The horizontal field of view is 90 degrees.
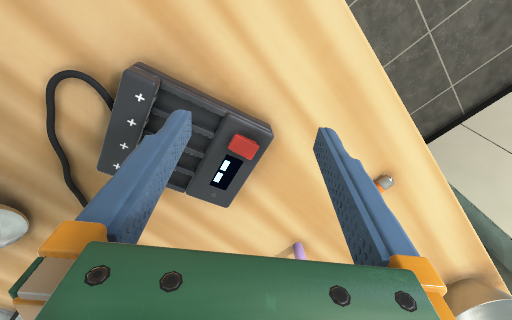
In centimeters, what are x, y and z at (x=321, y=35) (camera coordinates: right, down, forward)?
(5.4, -10.2, 21.0)

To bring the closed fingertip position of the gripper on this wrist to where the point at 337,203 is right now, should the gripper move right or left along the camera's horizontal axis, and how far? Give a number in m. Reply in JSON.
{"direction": "right", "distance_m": 0.039}

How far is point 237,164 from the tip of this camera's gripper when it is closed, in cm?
8.0

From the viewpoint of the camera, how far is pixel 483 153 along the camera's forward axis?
103.4 cm

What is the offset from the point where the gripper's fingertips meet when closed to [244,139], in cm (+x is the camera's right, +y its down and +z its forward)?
(-0.9, 0.1, 5.4)

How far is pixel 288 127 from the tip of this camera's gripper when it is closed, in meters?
0.094

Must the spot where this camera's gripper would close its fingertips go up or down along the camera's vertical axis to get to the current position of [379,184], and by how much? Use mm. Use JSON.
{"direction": "down", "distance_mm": 47}

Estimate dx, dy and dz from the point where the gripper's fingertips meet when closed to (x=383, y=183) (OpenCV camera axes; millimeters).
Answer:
(145, 46, 123)

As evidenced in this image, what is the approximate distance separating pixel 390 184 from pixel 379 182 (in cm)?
1.1

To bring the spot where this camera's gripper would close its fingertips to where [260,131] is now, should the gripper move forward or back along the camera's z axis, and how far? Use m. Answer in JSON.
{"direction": "forward", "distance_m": 0.059}

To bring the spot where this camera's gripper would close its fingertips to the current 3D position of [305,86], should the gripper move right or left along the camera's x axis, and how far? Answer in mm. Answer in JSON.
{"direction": "right", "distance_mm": 46}

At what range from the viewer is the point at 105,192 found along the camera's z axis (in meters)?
0.089

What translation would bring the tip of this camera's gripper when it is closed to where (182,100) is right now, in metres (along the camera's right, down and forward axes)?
(-0.060, -0.030, 0.046)

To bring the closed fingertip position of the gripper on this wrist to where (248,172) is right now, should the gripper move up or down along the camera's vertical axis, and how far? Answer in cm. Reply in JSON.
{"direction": "down", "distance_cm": 3.1}

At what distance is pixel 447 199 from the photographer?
329mm

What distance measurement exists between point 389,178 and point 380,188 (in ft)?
0.048

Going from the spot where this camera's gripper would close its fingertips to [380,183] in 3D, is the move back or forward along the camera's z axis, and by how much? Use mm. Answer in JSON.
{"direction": "forward", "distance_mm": 125}

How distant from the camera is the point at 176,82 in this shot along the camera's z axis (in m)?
0.210

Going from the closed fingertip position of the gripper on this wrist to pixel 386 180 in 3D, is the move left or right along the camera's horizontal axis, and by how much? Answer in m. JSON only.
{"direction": "right", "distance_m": 0.148}
